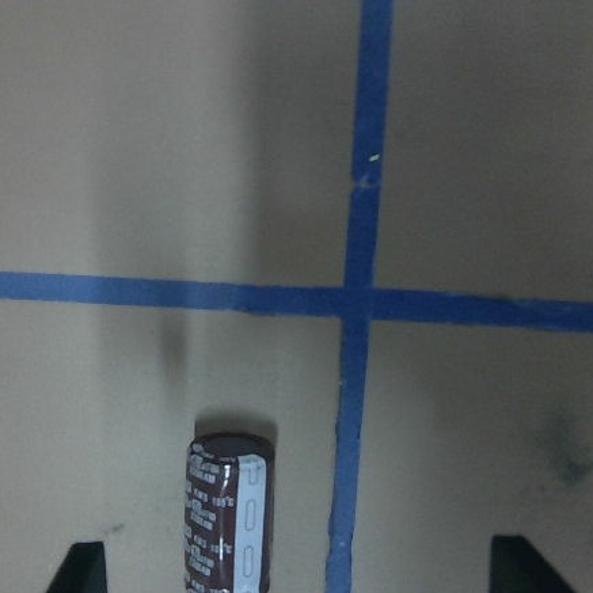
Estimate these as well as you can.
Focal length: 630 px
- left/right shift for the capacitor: left by 1.7 cm
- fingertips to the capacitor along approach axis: 3.7 cm
